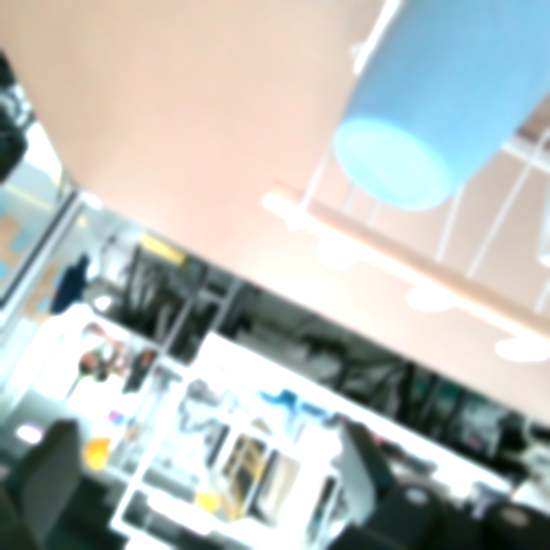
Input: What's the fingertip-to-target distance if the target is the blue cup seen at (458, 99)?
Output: 15.4 centimeters
